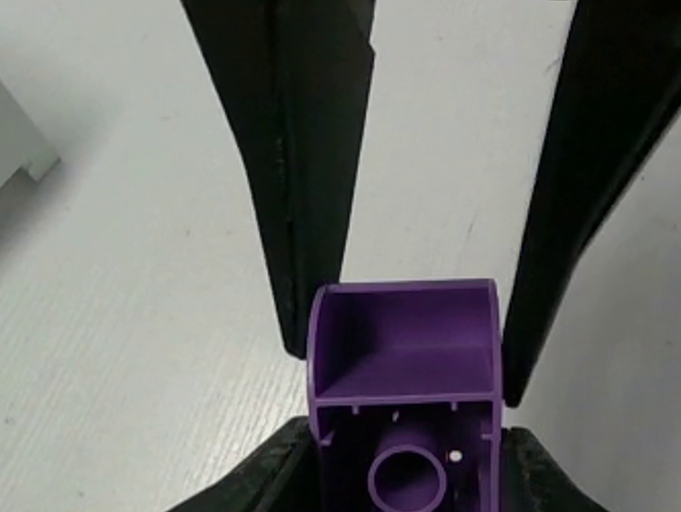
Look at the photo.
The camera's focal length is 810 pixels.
1. Where in the image do you see the purple brick, and how far from the camera (in m)?
(407, 445), 0.133 m
